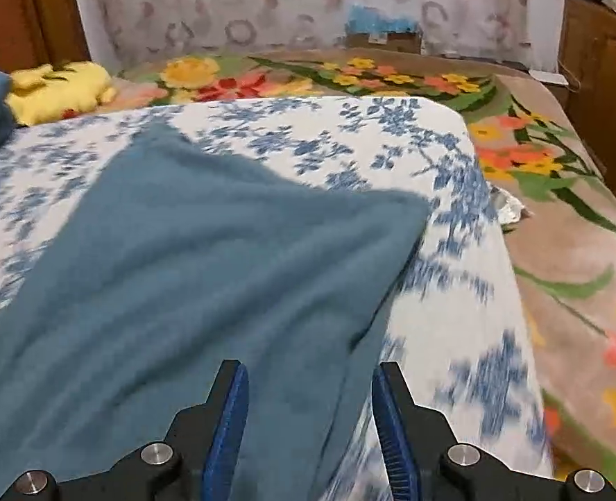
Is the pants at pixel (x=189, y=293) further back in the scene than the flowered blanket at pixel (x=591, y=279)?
No.
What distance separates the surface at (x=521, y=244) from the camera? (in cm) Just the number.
59.7
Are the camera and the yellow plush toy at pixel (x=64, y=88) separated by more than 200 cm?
No.
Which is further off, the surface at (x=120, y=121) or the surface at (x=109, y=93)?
surface at (x=109, y=93)
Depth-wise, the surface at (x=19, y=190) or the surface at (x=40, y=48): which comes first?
surface at (x=19, y=190)
